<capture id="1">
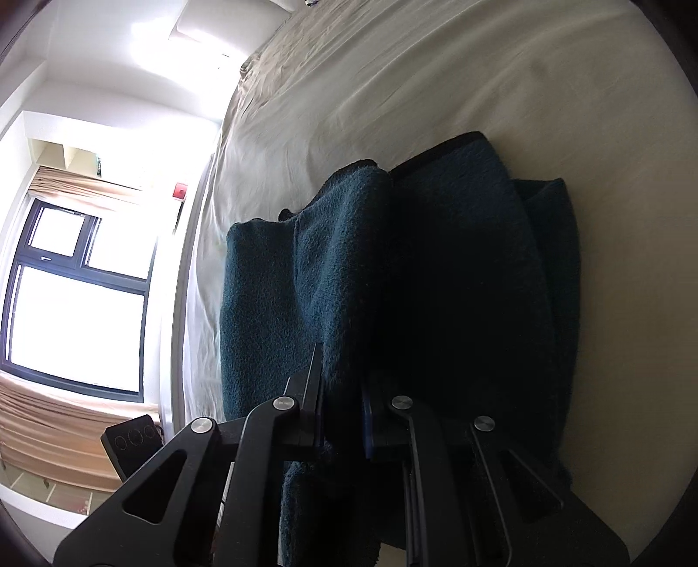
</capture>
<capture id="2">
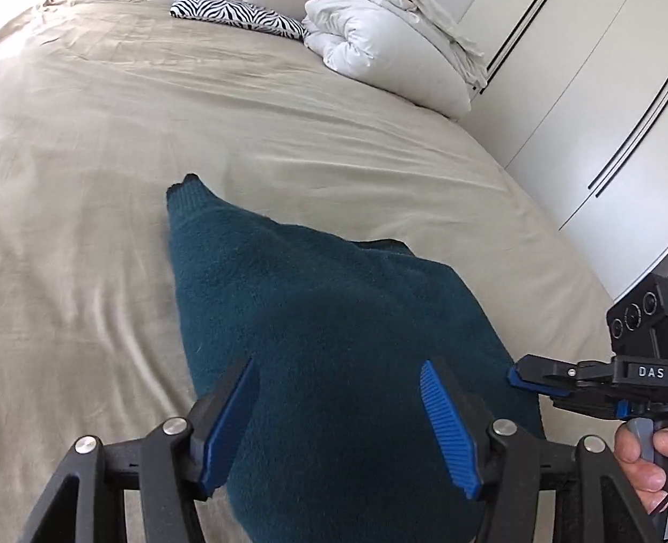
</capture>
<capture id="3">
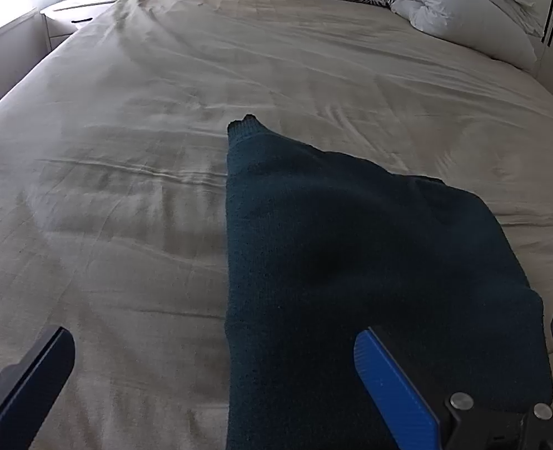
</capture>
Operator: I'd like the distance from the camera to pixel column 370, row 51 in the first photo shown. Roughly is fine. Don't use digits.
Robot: Two hundred sixty-eight millimetres.
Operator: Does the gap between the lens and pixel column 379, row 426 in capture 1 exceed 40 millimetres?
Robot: Yes.
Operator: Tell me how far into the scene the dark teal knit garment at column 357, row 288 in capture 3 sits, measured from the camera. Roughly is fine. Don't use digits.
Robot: Two hundred one millimetres.
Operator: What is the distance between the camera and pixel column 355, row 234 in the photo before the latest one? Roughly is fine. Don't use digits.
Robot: Three hundred thirty-eight millimetres.
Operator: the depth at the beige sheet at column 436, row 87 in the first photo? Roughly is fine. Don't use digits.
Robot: One hundred seventy-six millimetres.
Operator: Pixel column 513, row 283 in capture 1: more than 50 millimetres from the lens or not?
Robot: Yes.
